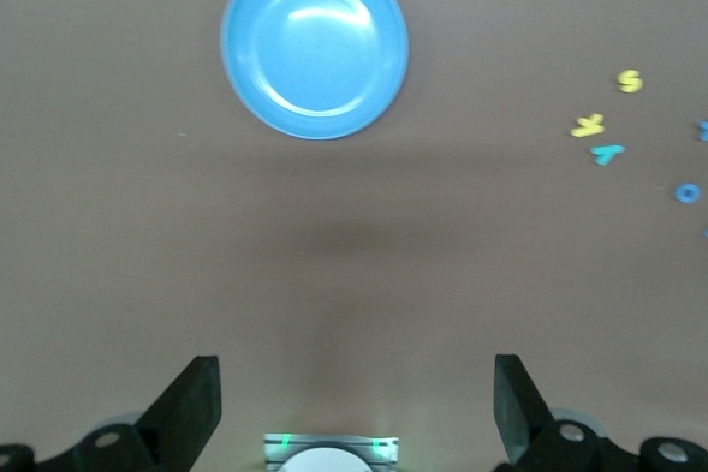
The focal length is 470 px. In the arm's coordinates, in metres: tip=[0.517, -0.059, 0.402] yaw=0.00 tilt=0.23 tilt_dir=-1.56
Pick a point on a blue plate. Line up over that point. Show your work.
Blue plate: pixel (316, 39)
Going straight down, the gripper lands at: (377, 133)
Error right in the image ≈ -0.063 m
Error up in the image ≈ 0.109 m
Image right, in the arm's axes = (cos(yaw), sin(yaw)) = (cos(0.00), sin(0.00)) = (1.000, 0.000)
Image up, in the arm's axes = (-sin(yaw), cos(yaw)) = (0.000, 1.000)
Move = error right × image right + error up × image up = -0.063 × (1.000, 0.000) + 0.109 × (0.000, 1.000) = (-0.063, 0.109) m
Goal = tip + move = (0.517, -0.059) + (-0.063, 0.109) = (0.454, 0.050) m
Length of the move = √((-0.063)² + 0.109²) = 0.126 m
Lined up already (within 0.02 m)? 0.126 ≥ 0.02, so no
